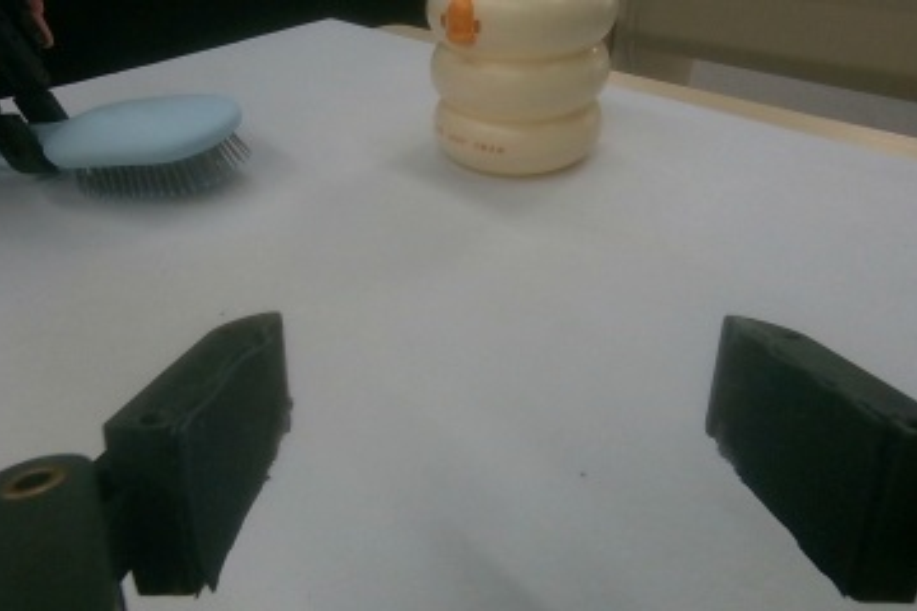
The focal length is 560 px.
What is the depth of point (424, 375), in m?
0.211
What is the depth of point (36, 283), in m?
0.265
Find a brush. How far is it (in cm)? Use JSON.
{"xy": [143, 136], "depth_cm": 31.7}
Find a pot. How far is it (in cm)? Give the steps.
Location: (520, 87)
Edge pixels: (436, 87), (602, 87)
Size in the image = 602 - 436 = 166 px
Actual size ≈ 9.3 cm
Distance = focal length · actual size / size in the image = 560 · 9.3 / 166 = 31.4 cm
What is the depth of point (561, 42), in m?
0.281
